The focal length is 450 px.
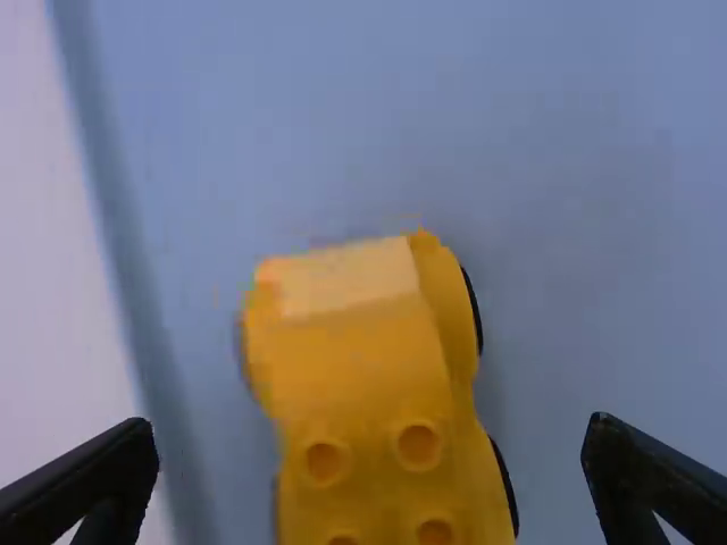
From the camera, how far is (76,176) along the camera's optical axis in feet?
0.486

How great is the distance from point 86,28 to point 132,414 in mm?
130

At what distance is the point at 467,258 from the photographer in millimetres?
138

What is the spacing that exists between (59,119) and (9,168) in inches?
0.93

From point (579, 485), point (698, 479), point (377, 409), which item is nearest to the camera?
point (698, 479)

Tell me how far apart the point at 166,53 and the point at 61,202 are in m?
0.061

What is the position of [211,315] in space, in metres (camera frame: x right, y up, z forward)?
(-0.049, -0.012, 0.142)

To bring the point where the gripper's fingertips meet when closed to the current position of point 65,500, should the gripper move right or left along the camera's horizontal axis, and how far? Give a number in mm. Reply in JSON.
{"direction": "left", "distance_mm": 47}

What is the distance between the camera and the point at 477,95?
14.0 cm

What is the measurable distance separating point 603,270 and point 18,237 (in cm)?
19.0

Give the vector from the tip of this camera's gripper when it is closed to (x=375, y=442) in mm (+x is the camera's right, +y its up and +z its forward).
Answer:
(1, 4, -11)

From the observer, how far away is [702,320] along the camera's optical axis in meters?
0.134

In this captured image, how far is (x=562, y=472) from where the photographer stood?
5.28 inches

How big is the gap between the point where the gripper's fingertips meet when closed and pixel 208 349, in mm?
69

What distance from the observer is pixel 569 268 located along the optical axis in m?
0.136

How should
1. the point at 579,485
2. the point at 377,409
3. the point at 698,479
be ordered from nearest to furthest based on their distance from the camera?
the point at 698,479, the point at 377,409, the point at 579,485

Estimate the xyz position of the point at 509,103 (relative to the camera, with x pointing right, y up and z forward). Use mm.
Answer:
(45, 55, 140)

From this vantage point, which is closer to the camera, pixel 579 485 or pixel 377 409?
pixel 377 409

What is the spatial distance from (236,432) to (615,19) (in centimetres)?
17.6

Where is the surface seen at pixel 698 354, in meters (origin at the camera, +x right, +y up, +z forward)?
(0.101, -0.023, 0.134)

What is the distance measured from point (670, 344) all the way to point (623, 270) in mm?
27

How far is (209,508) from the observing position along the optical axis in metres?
0.140

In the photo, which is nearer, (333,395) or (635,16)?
(333,395)

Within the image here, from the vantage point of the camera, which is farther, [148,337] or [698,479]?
[148,337]

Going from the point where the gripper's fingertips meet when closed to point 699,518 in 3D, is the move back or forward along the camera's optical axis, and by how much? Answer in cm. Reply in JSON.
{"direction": "back", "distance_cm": 3.2}

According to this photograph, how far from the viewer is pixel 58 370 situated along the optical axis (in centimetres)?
14.6

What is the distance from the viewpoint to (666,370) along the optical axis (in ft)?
0.440
